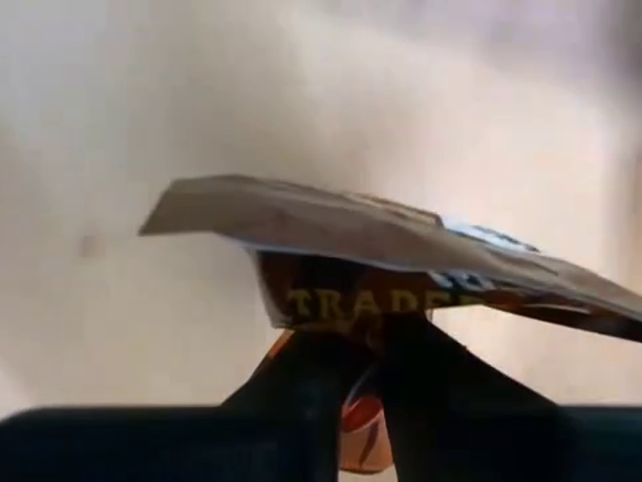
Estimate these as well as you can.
Prompt: How much more distant from the viewpoint is the point at (566,222) than the point at (27,27)?
Response: 6 centimeters

Prompt: Next, the distance between the point at (289,66) and the point at (566,222).
Response: 13 centimeters

Prompt: distance camera the point at (289,66)
Response: 14 centimeters

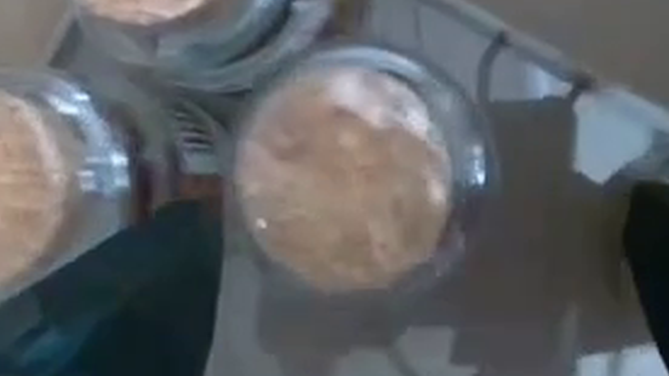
Prompt: How much more distant from the viewpoint is the point at (565,88) than the point at (15,219)?
Response: 5 centimeters

Prompt: Next, the distance between the point at (15,219) and the point at (372,357).
Response: 9 centimeters

Prompt: distance camera the point at (313,321)
Response: 17 centimeters

